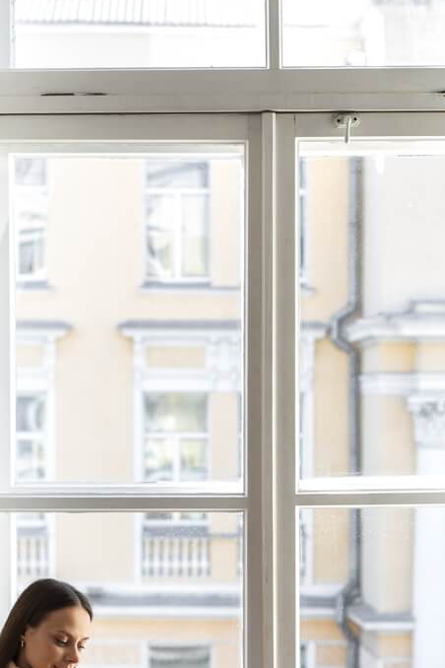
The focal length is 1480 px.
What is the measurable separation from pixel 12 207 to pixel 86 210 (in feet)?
0.58

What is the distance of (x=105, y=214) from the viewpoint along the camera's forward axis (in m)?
3.61

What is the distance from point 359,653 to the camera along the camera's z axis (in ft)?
11.5

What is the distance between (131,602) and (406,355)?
885 millimetres

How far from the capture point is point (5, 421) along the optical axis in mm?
3559

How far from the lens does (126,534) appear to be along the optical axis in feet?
11.6

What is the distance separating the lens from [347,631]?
3.50 m

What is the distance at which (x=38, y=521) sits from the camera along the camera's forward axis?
3530 mm

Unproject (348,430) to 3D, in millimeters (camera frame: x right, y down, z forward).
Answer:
(301, 230, 3546)

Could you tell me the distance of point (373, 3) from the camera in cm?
365

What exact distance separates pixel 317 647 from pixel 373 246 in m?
0.97

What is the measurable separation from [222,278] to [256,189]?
0.22m

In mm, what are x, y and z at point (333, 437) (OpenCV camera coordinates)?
(266, 249, 3543)

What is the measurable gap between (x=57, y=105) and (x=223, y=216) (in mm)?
468

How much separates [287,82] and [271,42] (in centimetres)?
11

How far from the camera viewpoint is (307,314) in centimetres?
356

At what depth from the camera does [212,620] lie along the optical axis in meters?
3.50

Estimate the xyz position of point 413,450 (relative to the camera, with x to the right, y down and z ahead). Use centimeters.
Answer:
(46, 28, 355)
